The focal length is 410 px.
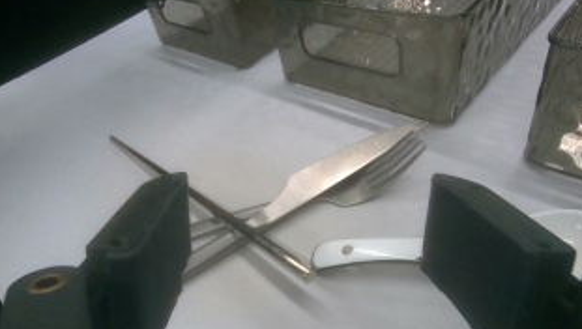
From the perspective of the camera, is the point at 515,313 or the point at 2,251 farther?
the point at 2,251

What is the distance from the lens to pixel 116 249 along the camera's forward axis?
0.07 m

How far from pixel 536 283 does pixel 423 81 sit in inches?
8.32

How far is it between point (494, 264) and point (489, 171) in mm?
184

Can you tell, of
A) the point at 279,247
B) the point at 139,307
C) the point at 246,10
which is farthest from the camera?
the point at 246,10

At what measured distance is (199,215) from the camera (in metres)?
0.26

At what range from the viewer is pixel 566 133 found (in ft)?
0.70

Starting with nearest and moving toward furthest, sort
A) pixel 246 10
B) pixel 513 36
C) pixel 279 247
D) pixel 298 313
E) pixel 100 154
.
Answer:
pixel 298 313
pixel 279 247
pixel 513 36
pixel 100 154
pixel 246 10

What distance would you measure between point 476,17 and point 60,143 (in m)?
0.34

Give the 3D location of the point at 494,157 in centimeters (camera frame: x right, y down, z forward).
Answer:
(12.1, -0.4, 24.8)

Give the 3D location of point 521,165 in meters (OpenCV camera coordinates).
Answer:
(0.133, 0.001, 0.241)

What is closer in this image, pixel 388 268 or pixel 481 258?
pixel 481 258

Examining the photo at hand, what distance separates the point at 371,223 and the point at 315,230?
32 millimetres

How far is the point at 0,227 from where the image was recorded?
286 millimetres

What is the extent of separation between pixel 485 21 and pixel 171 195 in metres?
0.24

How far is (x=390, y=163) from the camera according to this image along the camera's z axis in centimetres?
25.3

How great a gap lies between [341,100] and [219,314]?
18.9 centimetres

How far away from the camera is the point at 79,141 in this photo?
0.35m

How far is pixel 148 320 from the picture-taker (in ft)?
0.23

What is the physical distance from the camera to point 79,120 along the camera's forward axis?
378 millimetres

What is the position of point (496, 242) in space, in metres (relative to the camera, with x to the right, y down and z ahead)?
(0.037, 0.014, 0.075)

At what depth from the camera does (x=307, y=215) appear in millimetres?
242
